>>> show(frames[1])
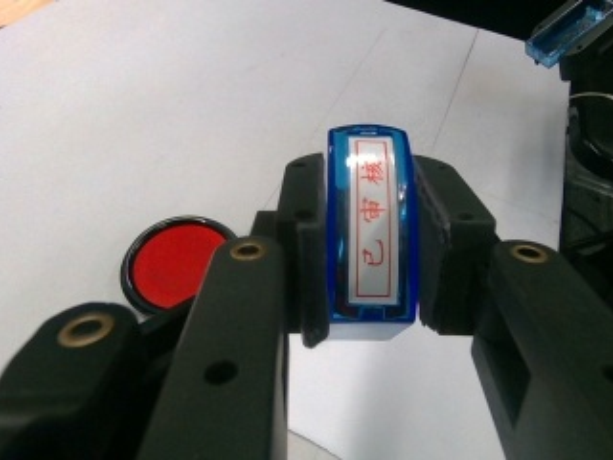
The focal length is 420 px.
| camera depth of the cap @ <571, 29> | 0.25 meters |
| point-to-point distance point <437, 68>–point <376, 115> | 0.10 meters |
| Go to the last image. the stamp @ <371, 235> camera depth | 0.10 meters |
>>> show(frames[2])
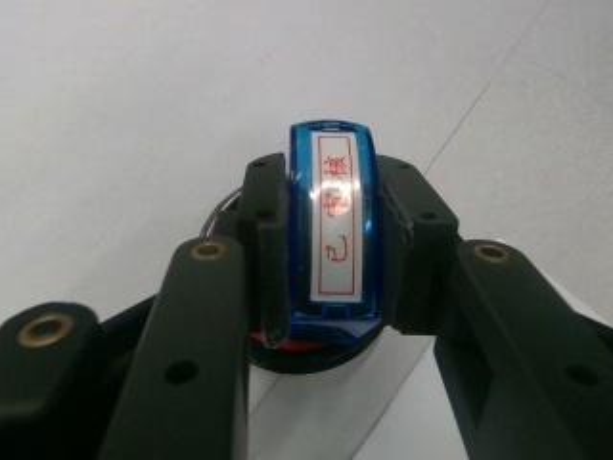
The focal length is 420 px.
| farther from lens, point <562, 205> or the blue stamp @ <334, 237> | Point <562, 205> |
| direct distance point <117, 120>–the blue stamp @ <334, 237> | 0.12 meters |
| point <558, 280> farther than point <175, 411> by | 0.11 meters |
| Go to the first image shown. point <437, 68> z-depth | 0.40 meters |
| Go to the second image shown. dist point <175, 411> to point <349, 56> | 0.18 meters |
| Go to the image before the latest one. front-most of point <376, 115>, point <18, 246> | Point <18, 246> |
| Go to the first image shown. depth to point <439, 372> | 0.23 meters |
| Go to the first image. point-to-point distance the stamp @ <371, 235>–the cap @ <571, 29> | 0.25 meters |
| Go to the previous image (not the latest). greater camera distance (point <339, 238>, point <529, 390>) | Point <339, 238> |
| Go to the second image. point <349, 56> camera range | 0.19 meters |
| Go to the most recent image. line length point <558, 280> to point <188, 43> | 0.18 meters |
